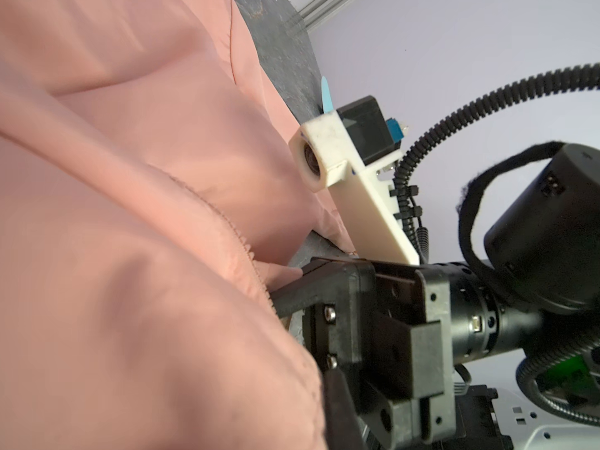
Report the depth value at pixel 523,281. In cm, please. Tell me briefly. The range from the camera to pixel 523,281 is 13.4 centimetres.
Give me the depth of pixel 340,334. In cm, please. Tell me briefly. Along the camera's viewing axis, pixel 340,334 is 12.6 centimetres out.
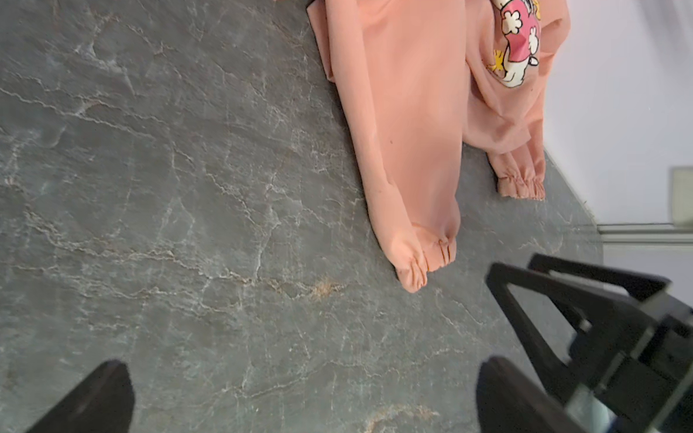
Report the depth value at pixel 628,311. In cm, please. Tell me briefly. The range from the camera to pixel 628,311 is 22.4 centimetres.
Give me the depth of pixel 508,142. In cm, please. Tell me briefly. Along the camera's viewing axis, pixel 508,142 is 49.2 centimetres out.
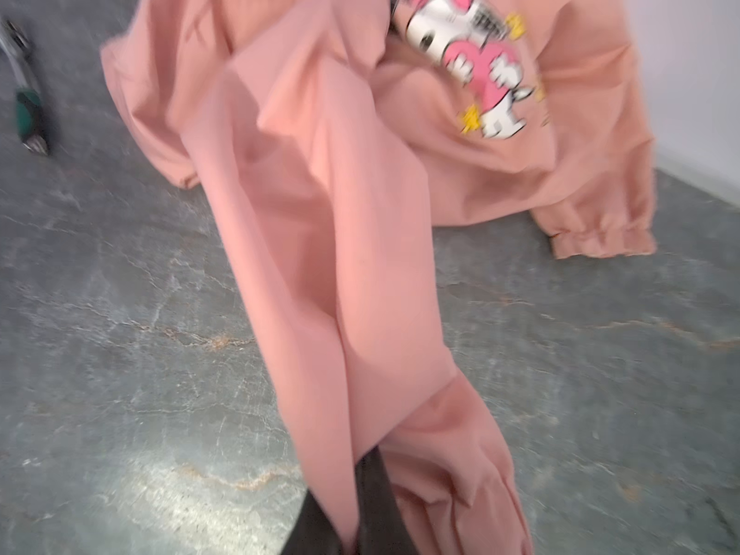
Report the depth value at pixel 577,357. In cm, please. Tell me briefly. The range from the camera to pixel 577,357 is 31.2 centimetres.
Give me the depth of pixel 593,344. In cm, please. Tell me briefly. Along the camera's viewing axis, pixel 593,344 is 31.6 centimetres out.
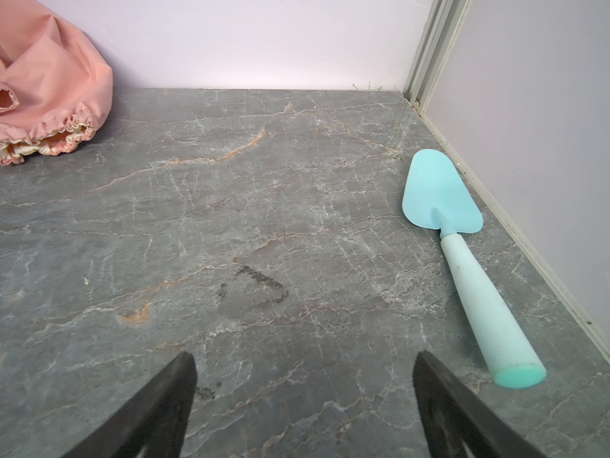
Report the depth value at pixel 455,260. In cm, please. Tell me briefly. The range from the camera to pixel 455,260 is 19.7 centimetres.
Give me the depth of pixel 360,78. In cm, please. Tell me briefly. Along the camera's viewing axis, pixel 360,78 is 41.9 centimetres out.
